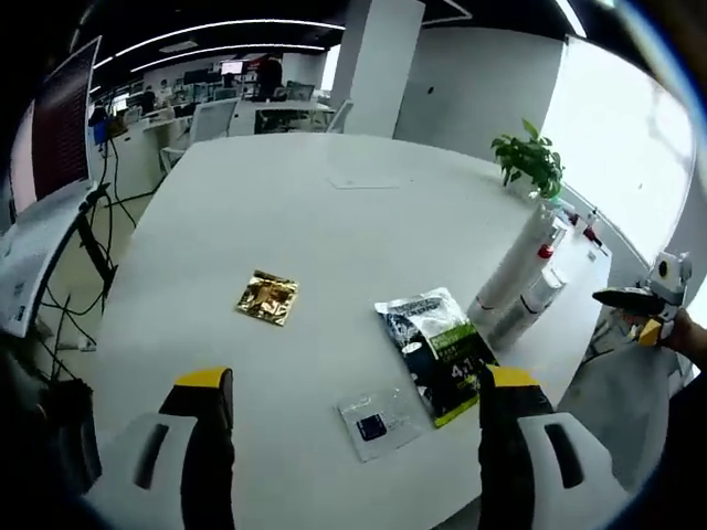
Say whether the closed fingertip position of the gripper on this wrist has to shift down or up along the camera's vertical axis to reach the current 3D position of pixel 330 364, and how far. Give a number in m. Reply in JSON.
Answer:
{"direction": "down", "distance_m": 0.050}

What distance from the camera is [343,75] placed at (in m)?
2.31

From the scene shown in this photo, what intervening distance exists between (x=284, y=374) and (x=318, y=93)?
546.3 centimetres

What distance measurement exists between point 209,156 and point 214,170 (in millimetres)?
164

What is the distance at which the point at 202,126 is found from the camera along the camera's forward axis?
1.12 m

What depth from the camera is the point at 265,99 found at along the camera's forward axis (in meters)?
2.23

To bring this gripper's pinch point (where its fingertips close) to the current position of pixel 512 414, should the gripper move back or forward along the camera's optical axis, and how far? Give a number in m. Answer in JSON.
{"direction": "back", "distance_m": 0.067}

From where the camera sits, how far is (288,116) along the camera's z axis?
2347mm

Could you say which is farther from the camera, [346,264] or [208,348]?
[346,264]

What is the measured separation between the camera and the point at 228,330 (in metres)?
0.22

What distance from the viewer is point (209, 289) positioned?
251 millimetres

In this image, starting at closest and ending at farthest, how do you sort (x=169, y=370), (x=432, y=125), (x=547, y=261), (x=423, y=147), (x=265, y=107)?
(x=169, y=370) < (x=547, y=261) < (x=423, y=147) < (x=265, y=107) < (x=432, y=125)

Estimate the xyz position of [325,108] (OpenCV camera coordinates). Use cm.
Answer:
(-34.7, -166.2, 207.5)

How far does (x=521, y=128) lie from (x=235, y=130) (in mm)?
2999

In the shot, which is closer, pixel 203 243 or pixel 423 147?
pixel 203 243

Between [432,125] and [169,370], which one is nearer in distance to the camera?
[169,370]

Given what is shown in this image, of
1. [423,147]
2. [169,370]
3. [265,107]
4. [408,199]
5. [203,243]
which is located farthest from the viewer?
[265,107]

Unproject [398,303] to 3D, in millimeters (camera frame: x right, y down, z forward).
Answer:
(50, 48, 284)

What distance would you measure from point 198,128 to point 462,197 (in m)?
1.62

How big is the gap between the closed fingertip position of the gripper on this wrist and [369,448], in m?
0.12

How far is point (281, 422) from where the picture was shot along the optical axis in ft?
0.54

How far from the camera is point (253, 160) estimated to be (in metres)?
0.57

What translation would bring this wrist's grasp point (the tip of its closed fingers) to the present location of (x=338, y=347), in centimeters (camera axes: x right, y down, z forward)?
(-1.8, 3.6, 10.9)

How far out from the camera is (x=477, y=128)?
7.523 feet

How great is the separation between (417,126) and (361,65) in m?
1.41

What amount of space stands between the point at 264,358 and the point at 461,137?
10.777 feet

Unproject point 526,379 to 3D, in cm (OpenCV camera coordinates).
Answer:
(7.2, 4.9, 7.2)
